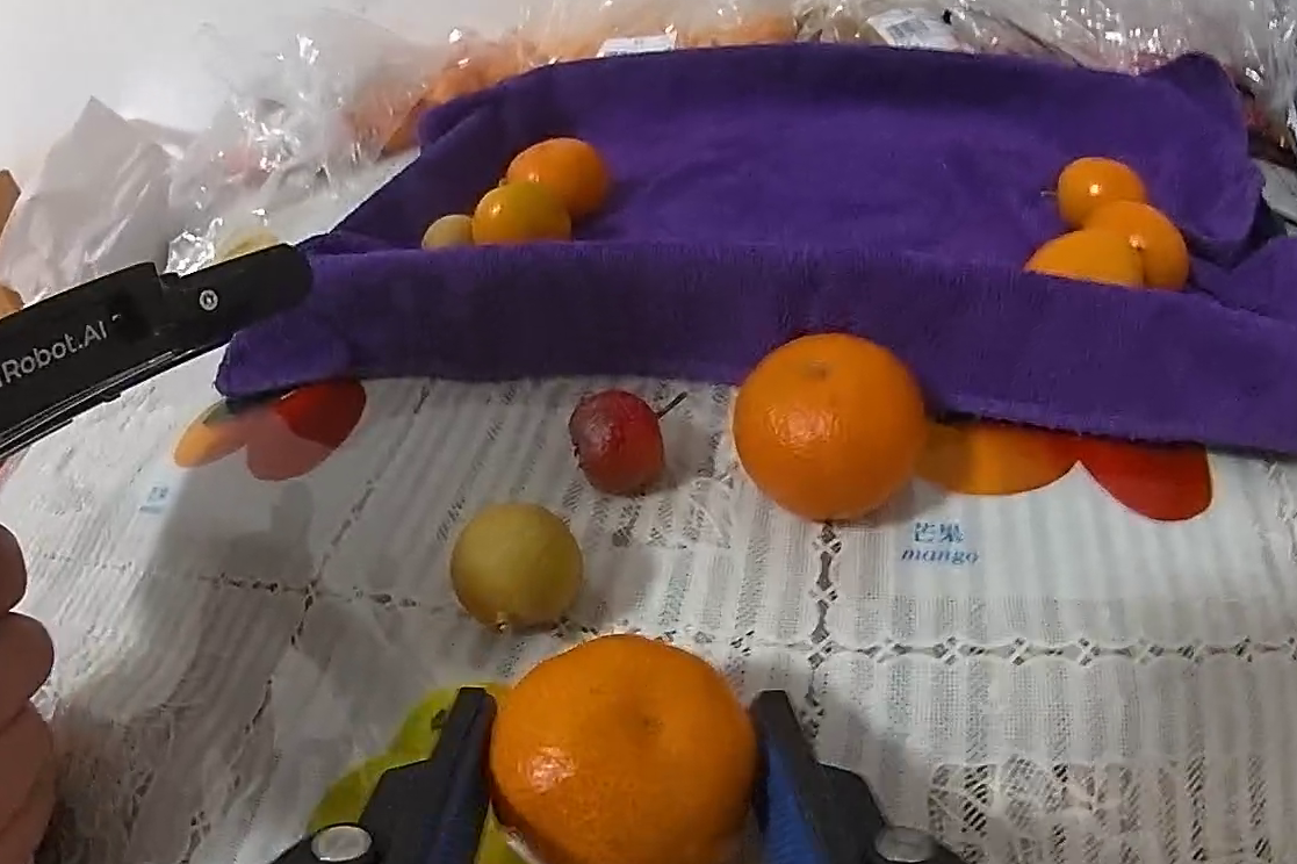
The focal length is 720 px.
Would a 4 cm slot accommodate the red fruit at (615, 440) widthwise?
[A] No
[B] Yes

[B] Yes

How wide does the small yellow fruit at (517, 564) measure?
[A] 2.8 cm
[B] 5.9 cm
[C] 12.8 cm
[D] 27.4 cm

[A] 2.8 cm

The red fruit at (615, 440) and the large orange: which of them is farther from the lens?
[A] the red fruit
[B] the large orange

[A] the red fruit

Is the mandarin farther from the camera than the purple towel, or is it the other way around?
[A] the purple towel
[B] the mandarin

[A] the purple towel

